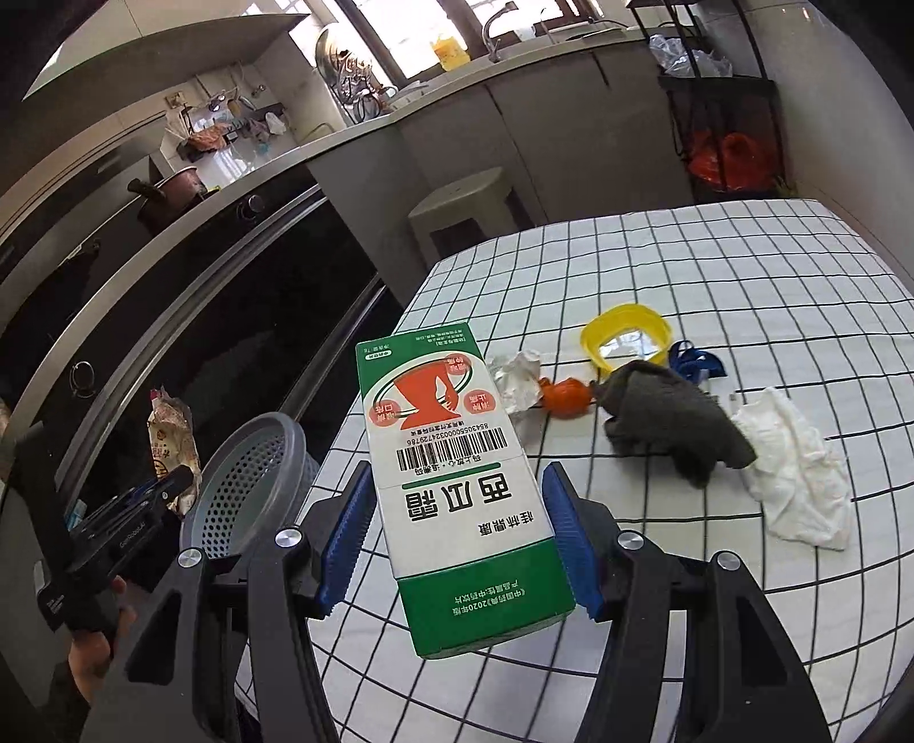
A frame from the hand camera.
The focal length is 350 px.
<question>What's the range from the camera to the dark grey rag at [674, 416] (mm)?</question>
<answer>Approximately 150 millimetres</answer>
<question>What's the range from the camera to the checked tablecloth at [742, 274] (mm)?</question>
<answer>Approximately 254 millimetres</answer>
<question>What's the range from the camera to the green-and-white cardboard box at [457, 474] (mm)?</question>
<answer>Approximately 107 millimetres</answer>
